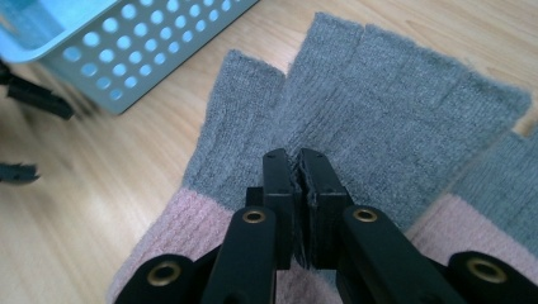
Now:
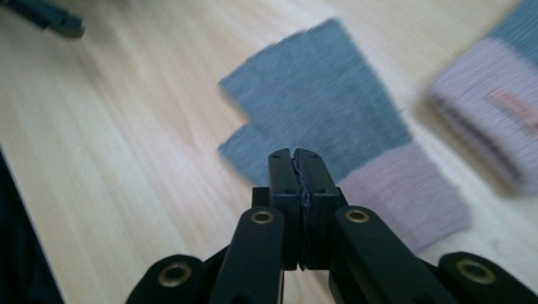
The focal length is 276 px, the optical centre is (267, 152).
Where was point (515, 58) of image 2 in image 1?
[474, 214]
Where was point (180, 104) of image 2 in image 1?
hidden
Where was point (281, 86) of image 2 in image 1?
hidden
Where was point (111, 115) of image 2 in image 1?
[76, 290]
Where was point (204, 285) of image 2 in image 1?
on the gripper
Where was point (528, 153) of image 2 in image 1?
out of view
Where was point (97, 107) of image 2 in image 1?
[60, 280]
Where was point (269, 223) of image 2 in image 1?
on the gripper
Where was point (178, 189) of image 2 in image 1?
out of view
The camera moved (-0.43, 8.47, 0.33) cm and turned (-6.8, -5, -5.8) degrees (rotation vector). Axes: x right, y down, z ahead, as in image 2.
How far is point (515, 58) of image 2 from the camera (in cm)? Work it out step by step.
Same point in image 1: (474, 214)
Lens distortion: small
With the camera's turn undone = (474, 214) rotated by (6.8, 5, 5.8) degrees = (502, 206)
Shift in y = 206 - 58 = 148 px
Pixels from centre = 206 - 152 = 54 px
Depth = (focal length · move down - pixels from centre · move ahead) / shift = (276 · 8.47 - 54 · 0.33) / 148 = (2337.72 - 17.82) / 148 = 2319.9 / 148 = 15.7 cm
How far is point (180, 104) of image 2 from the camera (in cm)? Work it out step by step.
Same point in image 1: hidden, so can't triangulate
Depth by eye ≈ 19.5 cm
